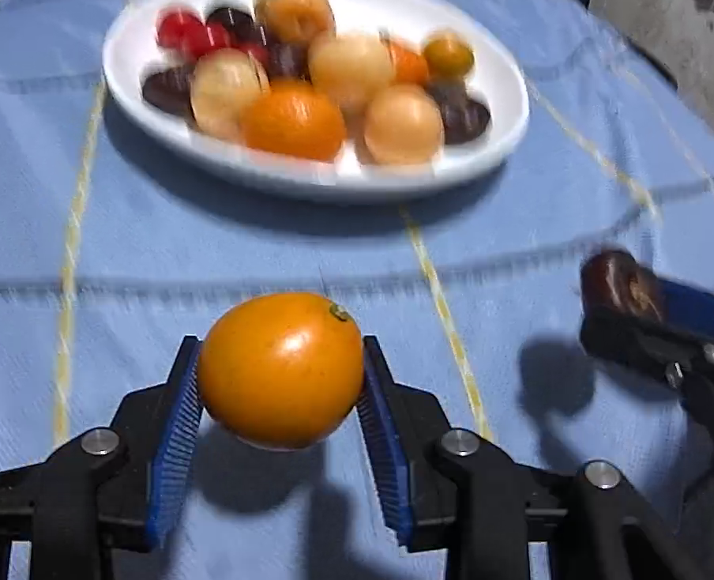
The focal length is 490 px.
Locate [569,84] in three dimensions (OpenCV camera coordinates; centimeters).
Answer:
(18.1, -16.1, 34.8)

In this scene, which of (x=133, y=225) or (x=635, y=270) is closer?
(x=635, y=270)

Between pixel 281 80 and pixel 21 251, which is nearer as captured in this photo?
pixel 21 251

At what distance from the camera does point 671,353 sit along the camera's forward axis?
12.6 cm

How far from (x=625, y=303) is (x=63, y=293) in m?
0.215

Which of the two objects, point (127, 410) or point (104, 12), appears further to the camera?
point (104, 12)

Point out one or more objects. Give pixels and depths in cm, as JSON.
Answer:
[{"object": "orange fruit", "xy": [280, 367], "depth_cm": 9.7}]

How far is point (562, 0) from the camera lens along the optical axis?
1.466 feet

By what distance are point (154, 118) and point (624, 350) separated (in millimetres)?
208

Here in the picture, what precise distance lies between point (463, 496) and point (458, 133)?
211mm

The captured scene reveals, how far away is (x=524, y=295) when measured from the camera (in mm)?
223

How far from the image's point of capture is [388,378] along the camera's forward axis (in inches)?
4.16

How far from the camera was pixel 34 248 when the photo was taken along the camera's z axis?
0.183 metres

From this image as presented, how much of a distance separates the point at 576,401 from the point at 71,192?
0.255 meters

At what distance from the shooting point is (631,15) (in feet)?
4.228

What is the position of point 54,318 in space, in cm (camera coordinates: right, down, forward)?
(-12.1, 1.4, 16.9)

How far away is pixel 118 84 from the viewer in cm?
20.5

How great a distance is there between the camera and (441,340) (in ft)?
0.661
